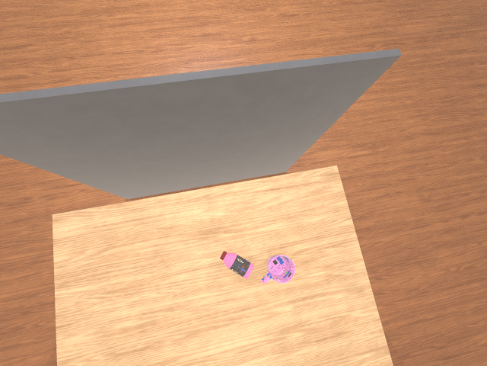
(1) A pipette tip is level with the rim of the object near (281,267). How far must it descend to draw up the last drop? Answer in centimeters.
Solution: 8.5
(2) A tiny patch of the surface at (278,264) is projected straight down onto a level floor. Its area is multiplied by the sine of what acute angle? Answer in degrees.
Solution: 90
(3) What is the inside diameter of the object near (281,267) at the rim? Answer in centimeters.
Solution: 8.5
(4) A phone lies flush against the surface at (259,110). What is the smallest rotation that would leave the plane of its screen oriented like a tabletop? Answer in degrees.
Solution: 90
